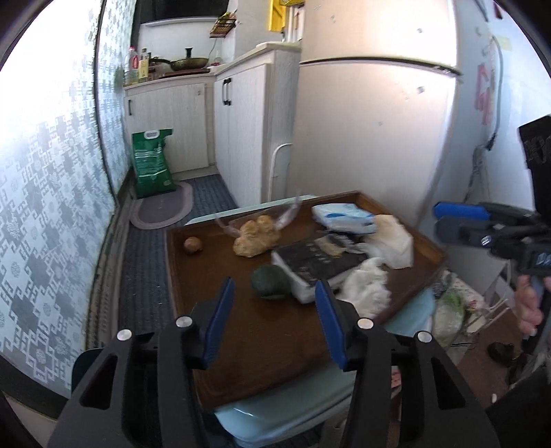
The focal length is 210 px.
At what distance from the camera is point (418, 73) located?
0.182 meters

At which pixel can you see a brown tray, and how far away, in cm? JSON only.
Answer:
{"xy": [276, 331], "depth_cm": 13.9}

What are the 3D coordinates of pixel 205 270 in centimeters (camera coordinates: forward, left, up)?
(18.5, 6.3, -3.8)

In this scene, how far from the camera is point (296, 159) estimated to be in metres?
0.560

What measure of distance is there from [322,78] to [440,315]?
610 millimetres

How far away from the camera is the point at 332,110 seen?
0.374 m

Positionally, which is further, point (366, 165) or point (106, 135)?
point (106, 135)

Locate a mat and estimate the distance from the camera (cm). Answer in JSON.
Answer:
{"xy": [162, 210], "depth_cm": 104.7}

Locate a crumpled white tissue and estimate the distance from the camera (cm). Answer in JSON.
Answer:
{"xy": [367, 287], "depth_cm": 14.8}

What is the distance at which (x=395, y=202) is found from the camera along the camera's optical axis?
29.8 cm

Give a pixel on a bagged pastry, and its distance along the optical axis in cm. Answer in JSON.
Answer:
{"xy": [256, 235], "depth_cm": 19.6}

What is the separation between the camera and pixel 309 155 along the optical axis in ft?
1.630

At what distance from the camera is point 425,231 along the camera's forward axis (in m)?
0.308

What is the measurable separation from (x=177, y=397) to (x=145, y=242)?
0.973 meters

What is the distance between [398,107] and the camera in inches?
9.31

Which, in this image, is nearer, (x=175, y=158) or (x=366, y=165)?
(x=366, y=165)

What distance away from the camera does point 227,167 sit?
1.068 metres

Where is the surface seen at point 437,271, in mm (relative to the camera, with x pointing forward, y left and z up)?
(169, -171, -45)

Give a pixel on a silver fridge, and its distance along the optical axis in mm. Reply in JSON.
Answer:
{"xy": [371, 131], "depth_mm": 301}

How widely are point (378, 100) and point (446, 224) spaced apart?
25.7 centimetres

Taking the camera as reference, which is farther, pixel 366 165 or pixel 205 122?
pixel 205 122

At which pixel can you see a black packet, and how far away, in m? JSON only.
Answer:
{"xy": [316, 264], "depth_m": 0.167}

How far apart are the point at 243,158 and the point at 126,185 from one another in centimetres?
81.0
